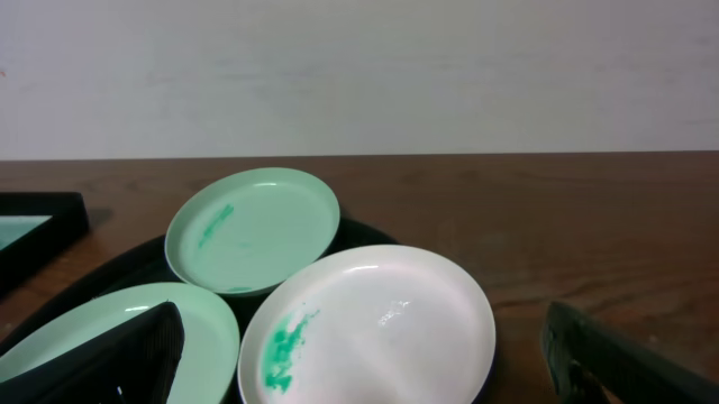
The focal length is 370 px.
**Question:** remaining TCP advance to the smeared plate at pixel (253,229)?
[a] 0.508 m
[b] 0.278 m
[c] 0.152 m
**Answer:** b

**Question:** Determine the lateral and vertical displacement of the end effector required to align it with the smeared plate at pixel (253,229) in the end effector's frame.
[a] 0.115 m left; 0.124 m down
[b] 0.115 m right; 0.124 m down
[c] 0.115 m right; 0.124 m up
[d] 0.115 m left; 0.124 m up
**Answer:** a

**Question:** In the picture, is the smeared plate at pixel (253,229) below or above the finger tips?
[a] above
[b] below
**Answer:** a

